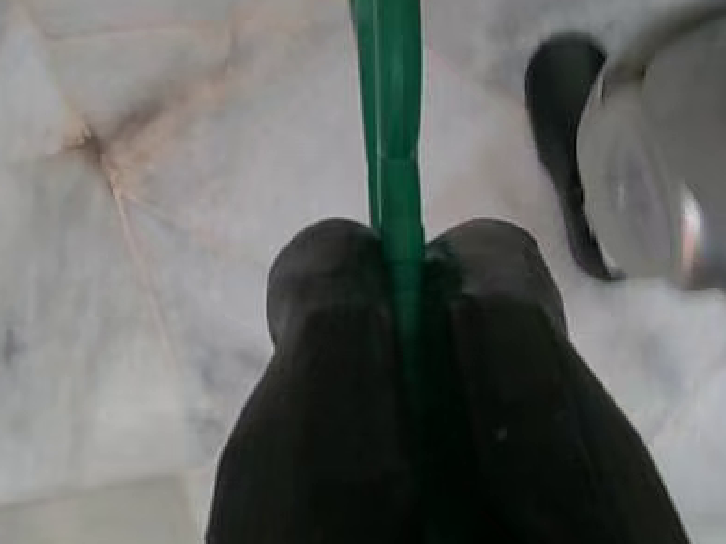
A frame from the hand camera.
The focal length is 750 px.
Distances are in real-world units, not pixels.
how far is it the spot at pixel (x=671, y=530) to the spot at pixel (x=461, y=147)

About 0.57 m

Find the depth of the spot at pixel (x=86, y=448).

About 0.72 m

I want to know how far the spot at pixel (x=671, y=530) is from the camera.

About 0.07 m

